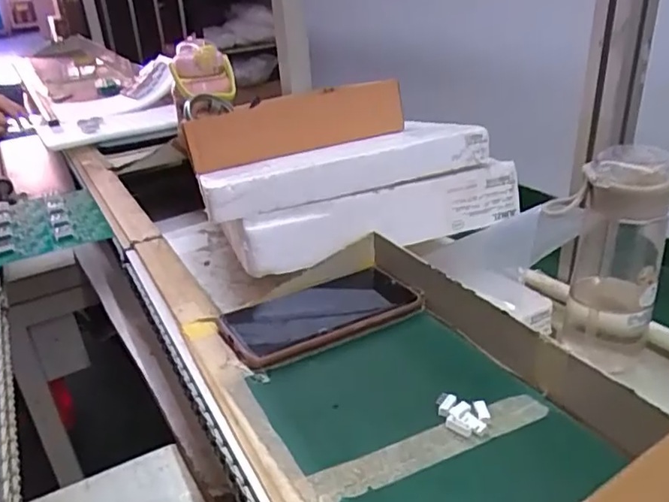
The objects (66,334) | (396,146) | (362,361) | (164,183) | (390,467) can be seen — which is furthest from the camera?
(164,183)

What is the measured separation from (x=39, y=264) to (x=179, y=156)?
300mm

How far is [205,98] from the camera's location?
3.248ft

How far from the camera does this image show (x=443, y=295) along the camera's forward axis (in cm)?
48.0

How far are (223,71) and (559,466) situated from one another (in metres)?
0.944

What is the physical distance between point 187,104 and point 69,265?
341 mm

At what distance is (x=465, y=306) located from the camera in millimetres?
456

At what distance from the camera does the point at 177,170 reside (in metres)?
1.115

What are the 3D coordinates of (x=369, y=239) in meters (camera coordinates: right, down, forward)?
(0.033, -0.011, 0.560)

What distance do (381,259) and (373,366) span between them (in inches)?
5.71

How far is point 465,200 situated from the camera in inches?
23.24

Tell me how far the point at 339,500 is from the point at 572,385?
0.562 ft

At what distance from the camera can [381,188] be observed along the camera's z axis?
566 mm

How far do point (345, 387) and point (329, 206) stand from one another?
19.8cm

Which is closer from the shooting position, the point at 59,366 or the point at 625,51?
the point at 625,51

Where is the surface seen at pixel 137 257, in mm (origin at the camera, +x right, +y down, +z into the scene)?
(-226, 7, 646)

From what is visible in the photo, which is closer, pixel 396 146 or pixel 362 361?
pixel 362 361

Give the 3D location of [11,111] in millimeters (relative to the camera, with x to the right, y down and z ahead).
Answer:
(-832, -360, 1424)

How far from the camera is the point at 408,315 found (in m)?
0.503

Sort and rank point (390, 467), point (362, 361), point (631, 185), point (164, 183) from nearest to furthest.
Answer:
point (390, 467) → point (362, 361) → point (631, 185) → point (164, 183)

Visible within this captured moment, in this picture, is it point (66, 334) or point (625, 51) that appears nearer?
point (625, 51)

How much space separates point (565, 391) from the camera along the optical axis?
39.1 centimetres

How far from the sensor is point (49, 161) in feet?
5.671
